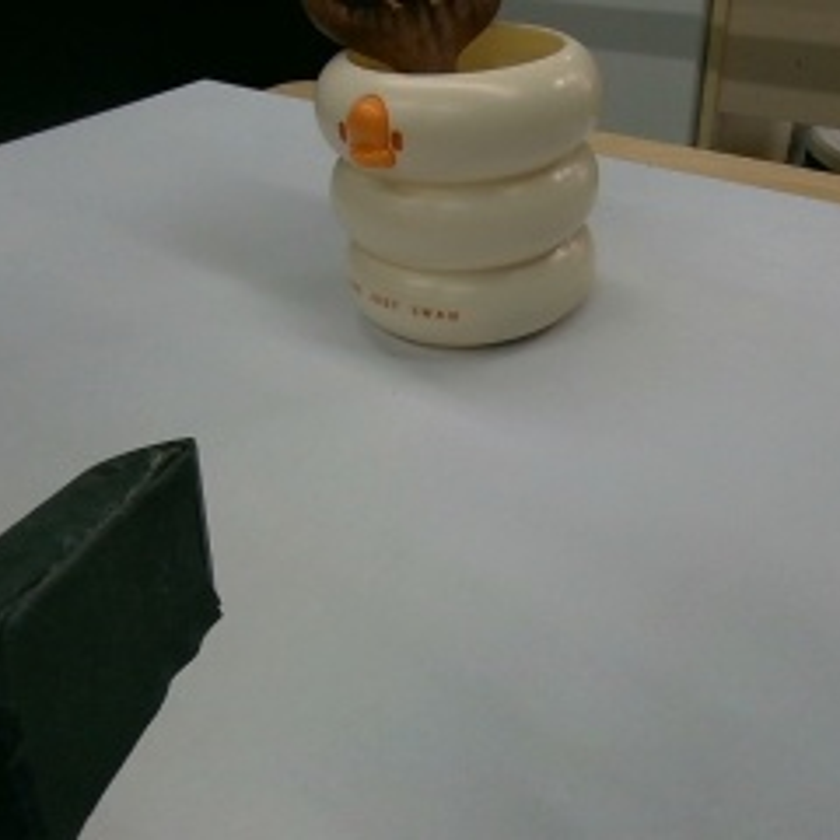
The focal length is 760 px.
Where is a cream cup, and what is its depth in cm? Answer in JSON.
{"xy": [463, 183], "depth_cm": 25.4}
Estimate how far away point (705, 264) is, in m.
0.34
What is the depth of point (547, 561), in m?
0.21
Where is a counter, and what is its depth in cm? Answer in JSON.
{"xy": [729, 579], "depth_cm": 20.4}
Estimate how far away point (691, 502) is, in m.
0.23
